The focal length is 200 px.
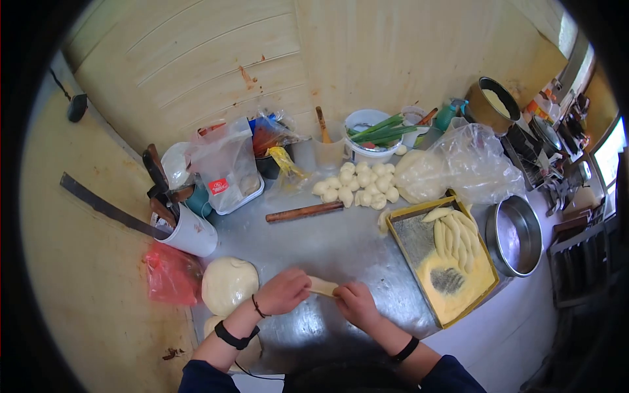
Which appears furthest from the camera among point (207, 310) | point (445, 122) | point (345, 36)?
point (445, 122)

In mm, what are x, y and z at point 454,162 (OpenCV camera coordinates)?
(403, -112, 527)

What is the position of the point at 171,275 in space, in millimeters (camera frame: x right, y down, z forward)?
(-412, 209, 393)

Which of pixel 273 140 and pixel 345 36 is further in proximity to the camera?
pixel 273 140

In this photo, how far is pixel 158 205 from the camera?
29.6 centimetres

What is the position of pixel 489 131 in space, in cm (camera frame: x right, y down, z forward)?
(63.6, -25.9, 55.2)

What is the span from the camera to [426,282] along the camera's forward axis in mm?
502

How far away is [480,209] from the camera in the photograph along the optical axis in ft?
2.093

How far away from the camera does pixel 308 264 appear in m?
0.565

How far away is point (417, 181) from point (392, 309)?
15.25 inches

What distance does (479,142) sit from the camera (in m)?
0.537

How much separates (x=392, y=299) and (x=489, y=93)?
93.2 centimetres

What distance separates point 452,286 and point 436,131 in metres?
0.682

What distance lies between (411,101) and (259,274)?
33.08 inches

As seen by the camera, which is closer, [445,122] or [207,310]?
[207,310]

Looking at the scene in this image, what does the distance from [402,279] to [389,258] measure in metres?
0.079

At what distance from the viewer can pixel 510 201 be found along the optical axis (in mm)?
595

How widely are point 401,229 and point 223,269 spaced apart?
1.817 ft

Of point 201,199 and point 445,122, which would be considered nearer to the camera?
point 201,199

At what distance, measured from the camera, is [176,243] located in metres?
0.409

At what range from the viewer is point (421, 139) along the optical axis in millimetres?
695

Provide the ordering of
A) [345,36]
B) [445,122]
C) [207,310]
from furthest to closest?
[445,122]
[207,310]
[345,36]

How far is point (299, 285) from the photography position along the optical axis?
14.30 inches
